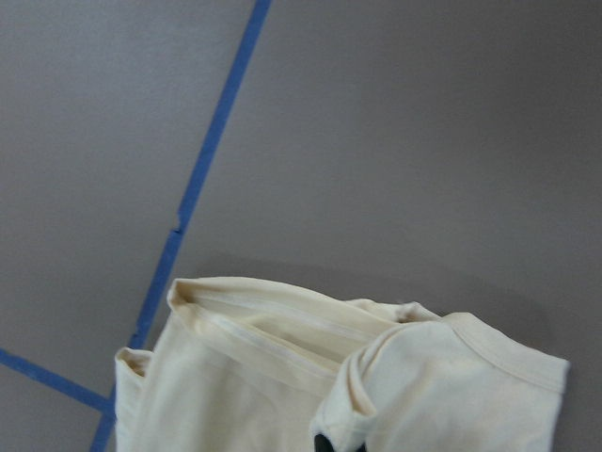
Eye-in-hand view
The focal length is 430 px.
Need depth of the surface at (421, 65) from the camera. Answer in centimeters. About 26.7 cm
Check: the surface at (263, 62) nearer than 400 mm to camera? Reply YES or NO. YES
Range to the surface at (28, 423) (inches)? About 11.5 in
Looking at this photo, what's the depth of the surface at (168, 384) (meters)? About 0.261 m
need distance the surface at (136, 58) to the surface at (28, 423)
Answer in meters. About 0.255 m
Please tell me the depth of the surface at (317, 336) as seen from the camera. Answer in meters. About 0.259 m
